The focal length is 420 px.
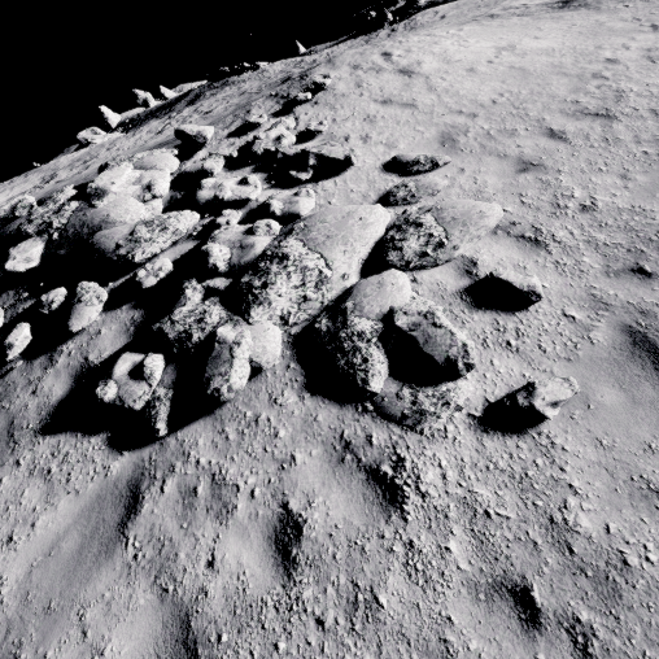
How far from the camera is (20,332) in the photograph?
272 inches

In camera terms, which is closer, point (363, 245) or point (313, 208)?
point (363, 245)

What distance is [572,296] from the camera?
5074mm

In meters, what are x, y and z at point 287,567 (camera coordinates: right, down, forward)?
(-0.38, 2.16, 3.78)

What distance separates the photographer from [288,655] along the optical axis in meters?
3.32

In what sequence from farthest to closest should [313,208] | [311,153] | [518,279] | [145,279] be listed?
[311,153], [313,208], [145,279], [518,279]

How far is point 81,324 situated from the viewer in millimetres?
6737

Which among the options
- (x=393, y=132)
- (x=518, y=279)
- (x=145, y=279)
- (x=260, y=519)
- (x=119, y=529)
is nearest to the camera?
(x=260, y=519)

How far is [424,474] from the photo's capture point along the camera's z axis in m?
3.98

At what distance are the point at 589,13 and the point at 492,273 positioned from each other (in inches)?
596

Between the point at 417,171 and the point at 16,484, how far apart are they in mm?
7773

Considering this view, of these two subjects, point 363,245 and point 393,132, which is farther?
point 393,132

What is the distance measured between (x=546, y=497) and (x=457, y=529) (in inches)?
33.0

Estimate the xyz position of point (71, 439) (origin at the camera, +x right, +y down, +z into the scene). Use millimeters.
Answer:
(-3361, 1435, 5559)

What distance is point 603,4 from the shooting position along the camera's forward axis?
14861 millimetres

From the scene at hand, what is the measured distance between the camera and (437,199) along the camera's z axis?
708 cm

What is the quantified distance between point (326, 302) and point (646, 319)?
383 centimetres

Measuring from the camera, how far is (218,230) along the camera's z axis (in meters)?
7.27

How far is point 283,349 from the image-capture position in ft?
18.2

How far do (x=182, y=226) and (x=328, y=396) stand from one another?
15.5 ft

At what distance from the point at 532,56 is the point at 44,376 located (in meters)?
13.5

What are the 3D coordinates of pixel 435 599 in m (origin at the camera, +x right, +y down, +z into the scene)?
(0.86, 2.17, 3.30)

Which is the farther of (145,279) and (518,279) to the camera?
(145,279)
